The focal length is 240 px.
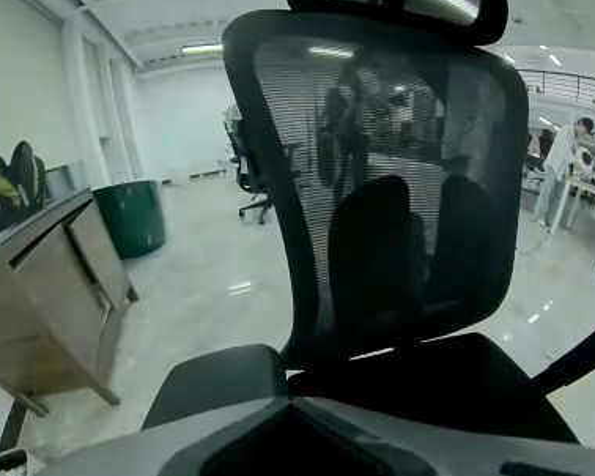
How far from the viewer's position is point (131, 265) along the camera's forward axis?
1785 millimetres

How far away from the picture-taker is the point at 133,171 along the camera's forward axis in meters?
3.75

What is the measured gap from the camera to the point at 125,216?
169.8cm

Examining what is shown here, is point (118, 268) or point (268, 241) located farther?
point (268, 241)

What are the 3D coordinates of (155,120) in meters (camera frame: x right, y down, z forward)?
(-2.928, -2.581, 4.465)

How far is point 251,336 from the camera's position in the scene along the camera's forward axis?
1079mm

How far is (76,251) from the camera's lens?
79.1 cm

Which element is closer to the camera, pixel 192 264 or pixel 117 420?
pixel 117 420

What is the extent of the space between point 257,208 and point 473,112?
2.58 m

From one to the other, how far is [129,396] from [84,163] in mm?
2710

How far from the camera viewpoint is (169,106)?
4510 mm

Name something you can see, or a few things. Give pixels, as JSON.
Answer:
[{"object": "wooden cabinet", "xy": [36, 292]}]

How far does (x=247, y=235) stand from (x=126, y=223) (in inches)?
41.80

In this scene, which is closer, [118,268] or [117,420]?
[117,420]

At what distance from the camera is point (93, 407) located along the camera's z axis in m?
0.65

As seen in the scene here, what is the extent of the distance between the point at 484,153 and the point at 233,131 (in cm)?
215.7

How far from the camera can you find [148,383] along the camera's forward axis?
2.629 ft

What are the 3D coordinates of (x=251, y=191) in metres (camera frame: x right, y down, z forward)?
(-0.461, -0.473, 2.389)
